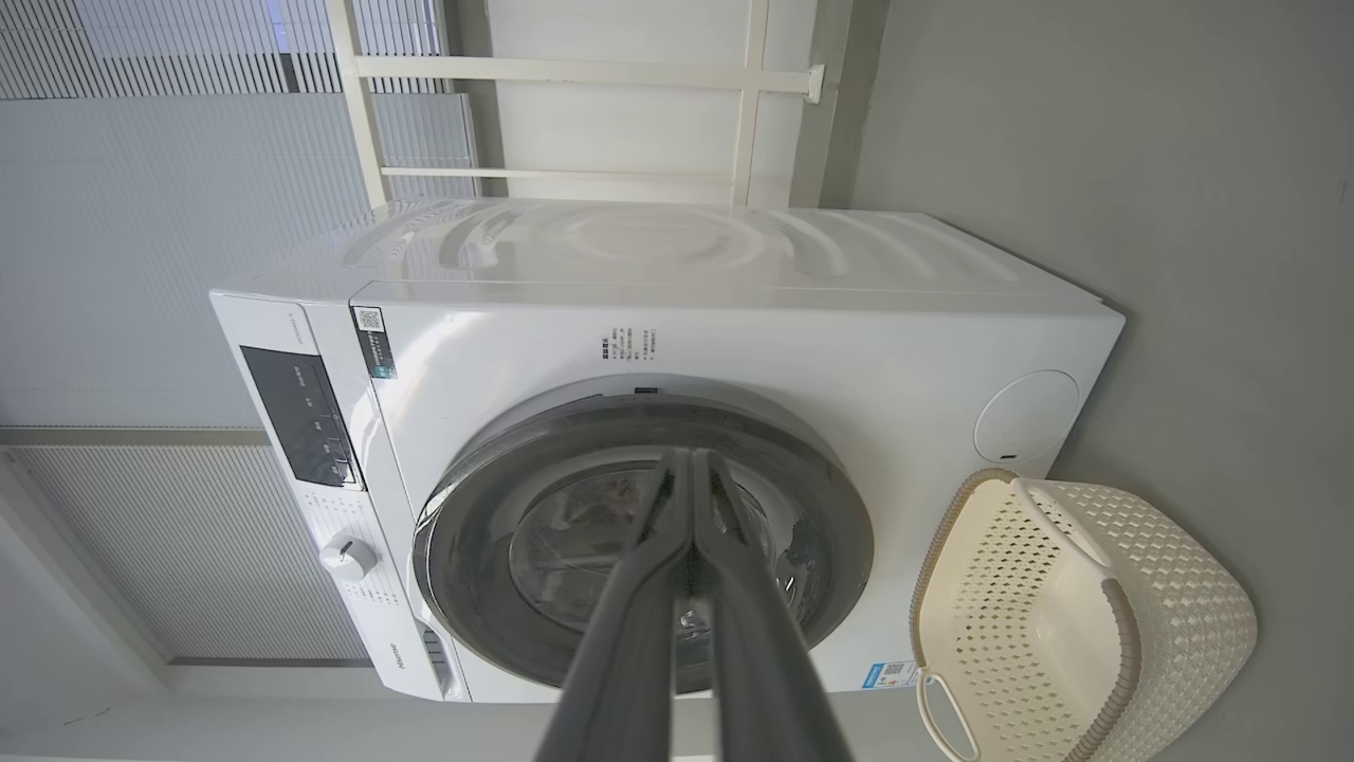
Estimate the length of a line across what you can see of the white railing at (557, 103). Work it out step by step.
True size ≈ 78.9 cm
Endpoints: (346, 103), (757, 103)
Size in the image = 757 - 346 = 411 px
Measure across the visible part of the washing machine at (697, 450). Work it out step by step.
True size ≈ 75.2 cm
Endpoints: (276, 450), (1057, 450)
Size in the image = 1057 - 276 = 781 px
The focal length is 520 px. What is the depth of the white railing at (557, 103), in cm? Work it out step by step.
Distance from the camera = focal length · true size / size in the image = 520 · 78.9 / 411 = 99.8 cm
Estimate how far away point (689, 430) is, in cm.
40.8
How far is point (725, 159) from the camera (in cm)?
106.6
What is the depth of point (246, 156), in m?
1.06
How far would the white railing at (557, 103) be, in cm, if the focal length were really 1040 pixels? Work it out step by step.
Distance from the camera = focal length · true size / size in the image = 1040 · 78.9 / 411 = 199.6 cm
